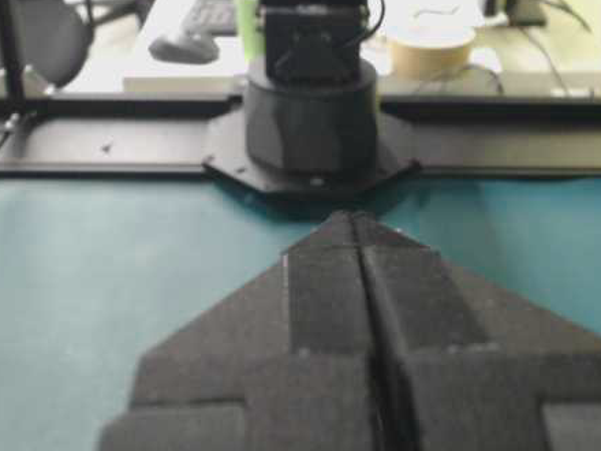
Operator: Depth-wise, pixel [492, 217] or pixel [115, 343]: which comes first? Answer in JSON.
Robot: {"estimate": "pixel [115, 343]"}
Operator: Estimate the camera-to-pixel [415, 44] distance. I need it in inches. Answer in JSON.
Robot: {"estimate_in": 35.6}
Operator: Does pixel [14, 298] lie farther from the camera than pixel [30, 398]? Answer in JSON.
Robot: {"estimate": true}
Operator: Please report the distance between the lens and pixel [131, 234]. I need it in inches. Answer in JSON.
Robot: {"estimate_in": 24.1}
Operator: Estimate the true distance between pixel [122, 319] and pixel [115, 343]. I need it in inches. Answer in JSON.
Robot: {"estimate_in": 0.9}
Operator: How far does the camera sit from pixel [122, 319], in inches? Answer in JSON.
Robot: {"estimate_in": 20.8}
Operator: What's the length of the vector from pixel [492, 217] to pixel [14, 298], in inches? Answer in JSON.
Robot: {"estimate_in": 12.4}
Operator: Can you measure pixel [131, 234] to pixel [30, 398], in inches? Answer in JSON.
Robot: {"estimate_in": 6.6}
